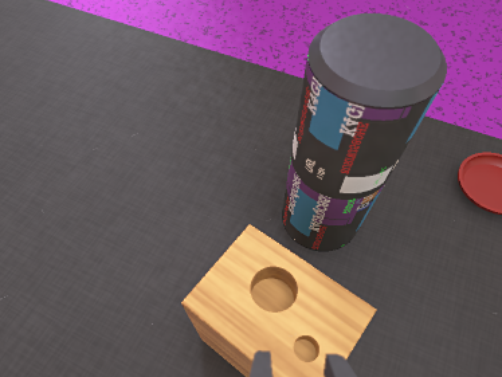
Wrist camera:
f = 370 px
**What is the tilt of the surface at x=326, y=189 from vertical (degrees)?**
0

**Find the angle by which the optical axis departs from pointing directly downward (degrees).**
34

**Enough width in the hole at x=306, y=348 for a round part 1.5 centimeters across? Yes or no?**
No

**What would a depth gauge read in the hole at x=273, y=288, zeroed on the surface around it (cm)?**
1.5

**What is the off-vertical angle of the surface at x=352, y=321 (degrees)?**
90

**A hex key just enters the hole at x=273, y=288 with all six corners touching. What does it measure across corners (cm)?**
2.0

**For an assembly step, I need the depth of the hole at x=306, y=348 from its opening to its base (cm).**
0.9

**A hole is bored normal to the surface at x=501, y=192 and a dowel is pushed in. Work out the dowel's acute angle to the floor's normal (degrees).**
0

